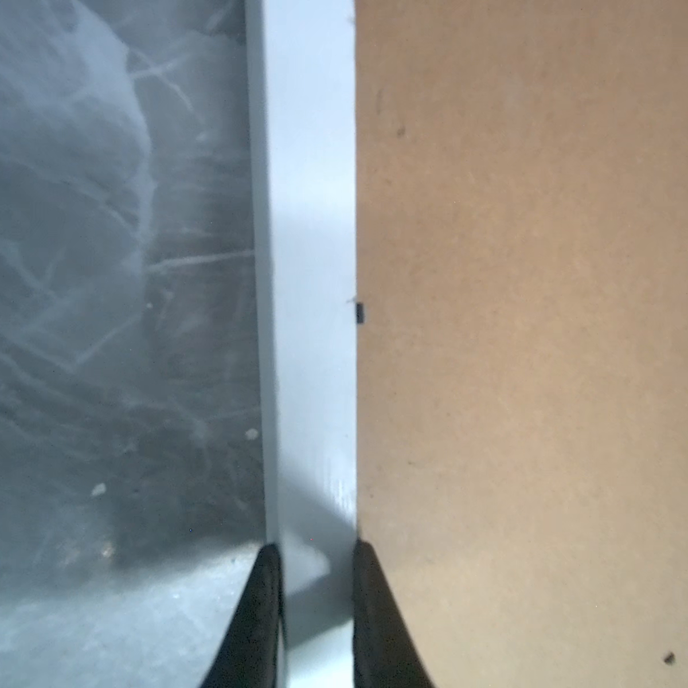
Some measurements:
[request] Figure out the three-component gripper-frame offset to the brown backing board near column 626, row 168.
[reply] right by 79 mm, up by 82 mm, forward by 43 mm
